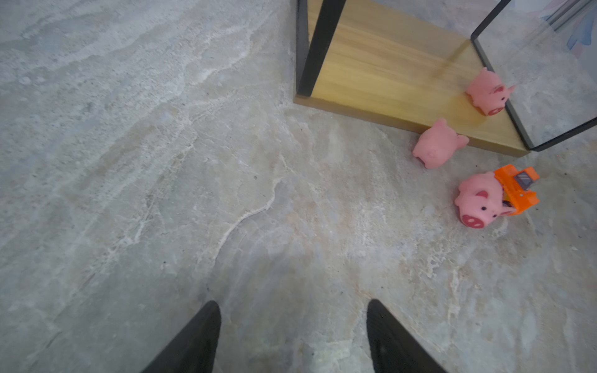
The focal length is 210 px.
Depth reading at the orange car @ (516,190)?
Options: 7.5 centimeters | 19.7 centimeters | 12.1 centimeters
19.7 centimeters
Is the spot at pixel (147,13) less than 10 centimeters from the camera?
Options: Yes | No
No
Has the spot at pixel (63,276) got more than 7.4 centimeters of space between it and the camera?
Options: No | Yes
Yes
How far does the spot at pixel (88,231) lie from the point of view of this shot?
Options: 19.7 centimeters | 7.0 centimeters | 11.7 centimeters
11.7 centimeters
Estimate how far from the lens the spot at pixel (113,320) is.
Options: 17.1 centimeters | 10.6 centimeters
10.6 centimeters
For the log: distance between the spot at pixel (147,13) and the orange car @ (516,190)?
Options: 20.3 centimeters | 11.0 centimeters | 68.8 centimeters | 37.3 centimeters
37.3 centimeters
